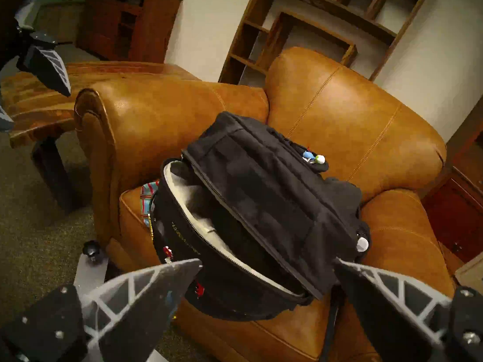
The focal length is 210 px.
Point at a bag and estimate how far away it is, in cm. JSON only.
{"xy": [242, 205], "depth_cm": 22.1}
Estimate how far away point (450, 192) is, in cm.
123.4
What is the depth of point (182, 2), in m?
1.838
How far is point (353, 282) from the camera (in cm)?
9.2
